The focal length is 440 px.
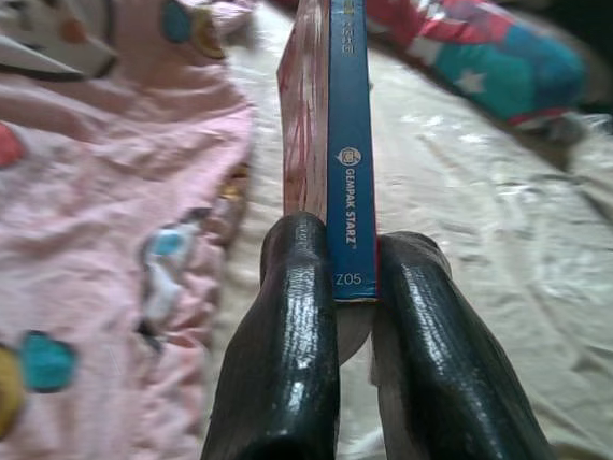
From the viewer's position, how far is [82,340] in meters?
0.29

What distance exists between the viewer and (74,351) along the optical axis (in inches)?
11.26

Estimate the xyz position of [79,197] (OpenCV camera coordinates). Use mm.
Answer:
(-194, -28, 372)

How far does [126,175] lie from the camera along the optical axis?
407mm

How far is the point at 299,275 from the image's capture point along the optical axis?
2.87 inches

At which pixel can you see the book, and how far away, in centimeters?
[346, 135], 9.9 centimeters

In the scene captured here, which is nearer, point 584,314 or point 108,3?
point 108,3

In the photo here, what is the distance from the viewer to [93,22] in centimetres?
46.3

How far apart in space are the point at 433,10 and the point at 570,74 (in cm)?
32.5

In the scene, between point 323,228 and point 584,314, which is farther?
point 584,314

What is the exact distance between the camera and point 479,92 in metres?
0.96

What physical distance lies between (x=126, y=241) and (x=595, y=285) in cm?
68.2

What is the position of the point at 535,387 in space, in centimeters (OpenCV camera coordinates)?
(24.3, 16.8, 45.8)

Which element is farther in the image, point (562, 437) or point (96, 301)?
point (562, 437)

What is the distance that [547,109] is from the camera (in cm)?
92.5

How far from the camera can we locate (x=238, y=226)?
45.1cm

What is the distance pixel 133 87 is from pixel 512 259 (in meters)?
0.55

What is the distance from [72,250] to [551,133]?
1018 millimetres
